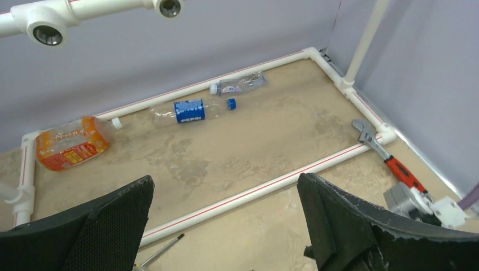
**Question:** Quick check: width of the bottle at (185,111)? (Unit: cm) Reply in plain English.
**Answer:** The real width of the bottle at (185,111) is roughly 5.7 cm.

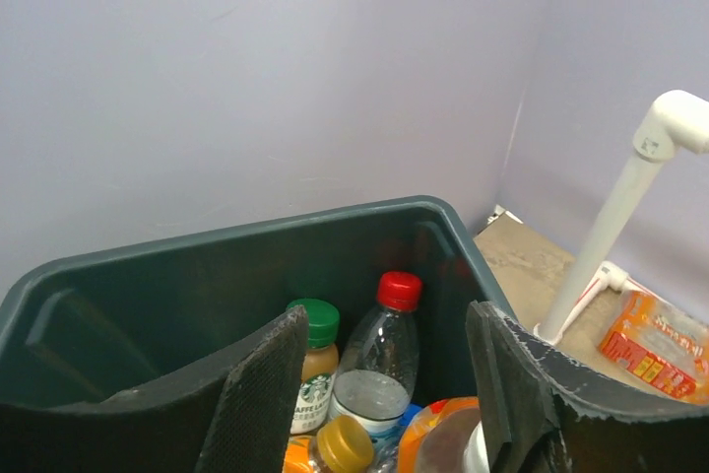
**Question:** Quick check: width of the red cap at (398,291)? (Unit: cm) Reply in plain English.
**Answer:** The real width of the red cap at (398,291) is roughly 3.0 cm.

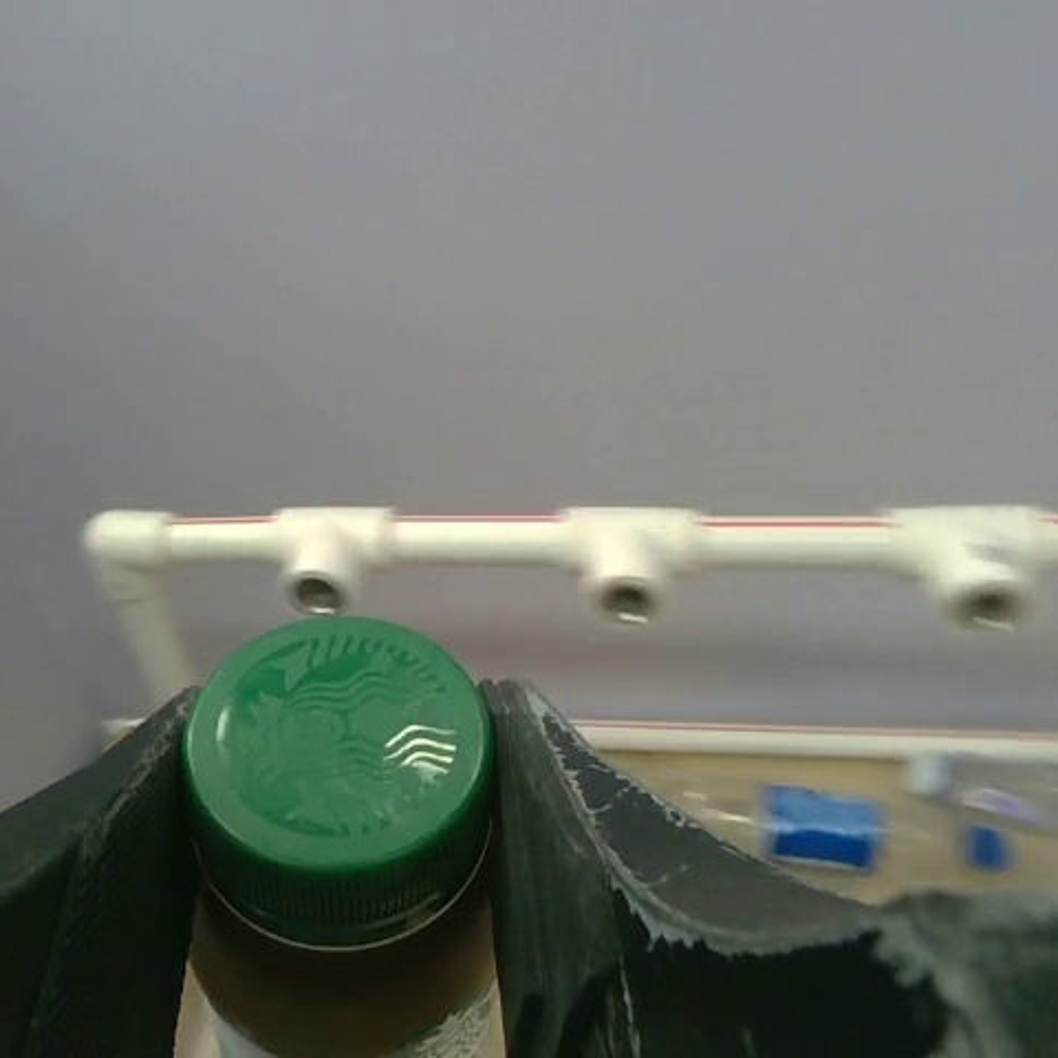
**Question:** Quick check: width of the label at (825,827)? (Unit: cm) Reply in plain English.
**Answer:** The real width of the label at (825,827) is roughly 5.1 cm.

